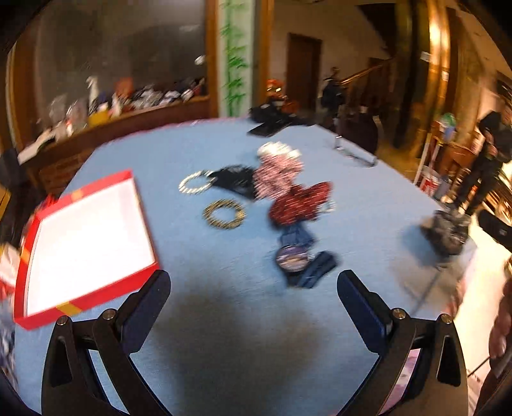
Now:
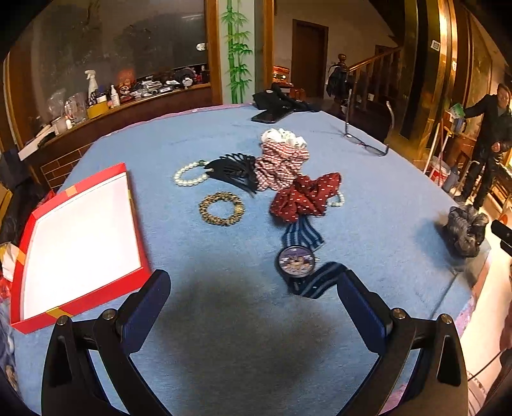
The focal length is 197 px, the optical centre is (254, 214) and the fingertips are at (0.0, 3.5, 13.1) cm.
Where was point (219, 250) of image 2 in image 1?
[223, 251]
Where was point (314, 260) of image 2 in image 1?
[308, 257]
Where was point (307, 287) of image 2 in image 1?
[302, 280]
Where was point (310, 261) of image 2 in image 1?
[305, 258]
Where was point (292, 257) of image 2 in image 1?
[289, 255]
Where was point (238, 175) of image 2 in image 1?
[238, 185]
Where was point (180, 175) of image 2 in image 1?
[184, 184]
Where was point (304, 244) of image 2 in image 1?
[298, 244]
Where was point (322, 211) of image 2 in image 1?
[313, 216]
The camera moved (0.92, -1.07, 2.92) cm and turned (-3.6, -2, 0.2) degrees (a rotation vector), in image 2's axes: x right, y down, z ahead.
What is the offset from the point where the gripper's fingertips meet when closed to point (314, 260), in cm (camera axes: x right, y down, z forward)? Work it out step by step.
Match in image 1: (308, 257)
Lens distortion: small
Without the rotation = (308, 257) rotated by (3.6, 2, -0.2) degrees = (315, 244)
Disparity in y = 244 - 260 = -16 px
Pixels from centre = 244 - 214 = 30 px
Depth = (focal length * move down - pixels from centre * move ahead) / disparity = (197 * (-1.07) - 30 * 2.92) / (-16) = (-210.79 - 87.6) / (-16) = -298.39 / (-16) = 18.6 cm
Right of the camera ~ 6.0 cm
Down from the camera ~ 4.5 cm
Offset = (right, down, depth) - fingertips = (6.0, 4.5, 18.6) - (0.0, 3.5, 13.1) = (6.0, 1.0, 5.5) cm
Between the fingers? no
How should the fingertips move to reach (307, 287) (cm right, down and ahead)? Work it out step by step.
Match in image 1: (302, 280)
Lens distortion: small
Without the rotation = (302, 280) rotated by (3.6, 2, -0.2) degrees = (309, 267)
Disparity in y = 267 - 287 = -20 px
Pixels from centre = 267 - 214 = 53 px
Depth = (focal length * move down - pixels from centre * move ahead) / disparity = (197 * (-1.07) - 53 * 2.92) / (-20) = (-210.79 - 154.76) / (-20) = -365.55 / (-20) = 18.3 cm
Right of the camera ~ 5.3 cm
Down from the camera ~ 7.3 cm
Offset = (right, down, depth) - fingertips = (5.3, 7.3, 18.3) - (0.0, 3.5, 13.1) = (5.3, 3.8, 5.2) cm
Between the fingers? no
